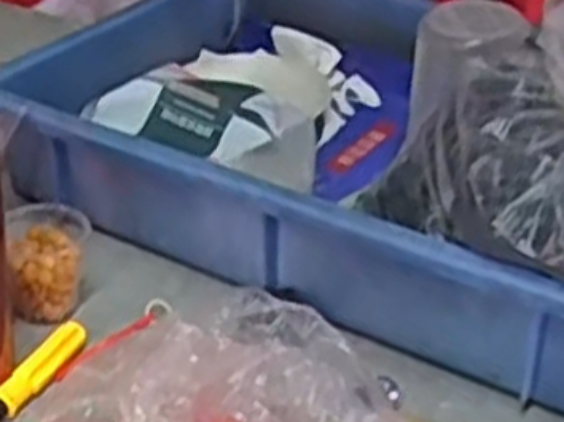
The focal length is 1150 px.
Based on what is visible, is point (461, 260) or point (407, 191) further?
point (407, 191)

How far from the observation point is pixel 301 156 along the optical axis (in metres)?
0.69

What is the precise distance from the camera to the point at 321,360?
491 mm

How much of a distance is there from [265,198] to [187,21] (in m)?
0.32

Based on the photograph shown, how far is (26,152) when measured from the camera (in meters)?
0.69

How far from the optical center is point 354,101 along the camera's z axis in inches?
33.93

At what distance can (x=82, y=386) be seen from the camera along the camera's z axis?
0.46 meters

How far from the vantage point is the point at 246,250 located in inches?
24.74

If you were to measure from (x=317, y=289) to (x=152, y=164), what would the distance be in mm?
113

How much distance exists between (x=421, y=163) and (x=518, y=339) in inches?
4.06

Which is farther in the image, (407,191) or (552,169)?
(407,191)

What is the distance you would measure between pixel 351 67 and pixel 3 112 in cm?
29.3

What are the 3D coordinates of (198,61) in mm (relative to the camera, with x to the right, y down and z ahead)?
(-63, -112, 870)

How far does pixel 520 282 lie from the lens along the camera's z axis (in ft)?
1.71

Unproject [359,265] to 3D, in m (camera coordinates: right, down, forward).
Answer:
(0.038, 0.027, 0.580)

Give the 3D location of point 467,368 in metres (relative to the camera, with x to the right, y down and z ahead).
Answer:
(0.093, 0.079, 0.582)

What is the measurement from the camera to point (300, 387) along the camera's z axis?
48.5cm

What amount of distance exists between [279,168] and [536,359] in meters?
0.21

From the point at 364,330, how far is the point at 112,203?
0.17 m

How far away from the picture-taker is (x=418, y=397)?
1.829 ft
